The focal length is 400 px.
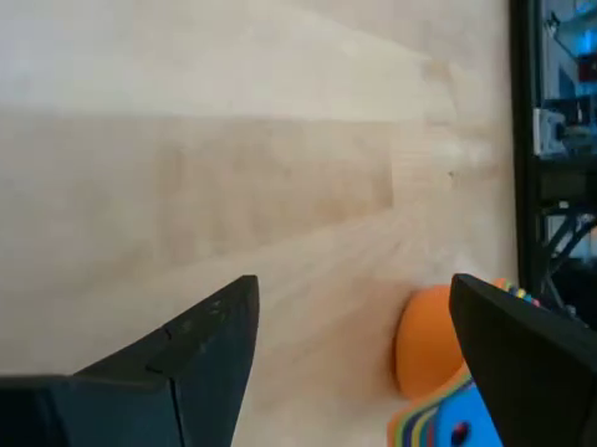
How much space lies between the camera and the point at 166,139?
0.12 m

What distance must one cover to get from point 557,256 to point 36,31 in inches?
20.67

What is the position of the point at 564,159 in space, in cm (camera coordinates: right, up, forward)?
(28.7, 6.9, 42.0)

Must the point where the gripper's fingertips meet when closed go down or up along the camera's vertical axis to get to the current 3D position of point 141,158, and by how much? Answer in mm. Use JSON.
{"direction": "up", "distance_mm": 39}

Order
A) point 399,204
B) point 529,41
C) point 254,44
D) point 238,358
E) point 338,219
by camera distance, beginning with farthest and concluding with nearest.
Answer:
point 529,41, point 399,204, point 338,219, point 254,44, point 238,358

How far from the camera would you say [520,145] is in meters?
0.43

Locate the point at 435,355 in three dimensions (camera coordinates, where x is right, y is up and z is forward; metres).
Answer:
(0.070, -0.067, 0.200)

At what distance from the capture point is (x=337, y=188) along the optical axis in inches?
7.38

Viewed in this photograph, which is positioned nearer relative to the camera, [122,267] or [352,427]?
[122,267]

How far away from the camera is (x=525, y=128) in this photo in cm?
42.8

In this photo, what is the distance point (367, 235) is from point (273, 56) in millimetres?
98

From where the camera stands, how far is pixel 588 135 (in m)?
0.45

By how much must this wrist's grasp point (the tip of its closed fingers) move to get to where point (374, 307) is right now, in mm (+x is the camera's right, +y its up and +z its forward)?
(26, -24, 104)

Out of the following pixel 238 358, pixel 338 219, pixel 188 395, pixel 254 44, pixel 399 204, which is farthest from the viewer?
pixel 399 204

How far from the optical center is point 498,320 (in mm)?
80

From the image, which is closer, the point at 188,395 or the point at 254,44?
the point at 188,395

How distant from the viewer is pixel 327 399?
0.18m

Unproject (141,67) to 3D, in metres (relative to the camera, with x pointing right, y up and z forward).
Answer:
(-0.045, 0.044, 0.116)

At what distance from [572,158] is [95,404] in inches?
19.56

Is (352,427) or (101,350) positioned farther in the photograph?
(352,427)

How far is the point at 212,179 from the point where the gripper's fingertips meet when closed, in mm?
61

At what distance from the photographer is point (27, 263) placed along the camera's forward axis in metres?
0.10

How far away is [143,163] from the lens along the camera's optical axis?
4.61 inches

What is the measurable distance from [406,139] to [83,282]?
0.625ft

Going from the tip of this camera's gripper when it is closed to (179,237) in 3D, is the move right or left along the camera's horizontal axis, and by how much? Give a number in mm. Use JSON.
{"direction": "left", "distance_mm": 51}

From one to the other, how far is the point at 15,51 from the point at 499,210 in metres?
0.39

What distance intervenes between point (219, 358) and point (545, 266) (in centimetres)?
47.3
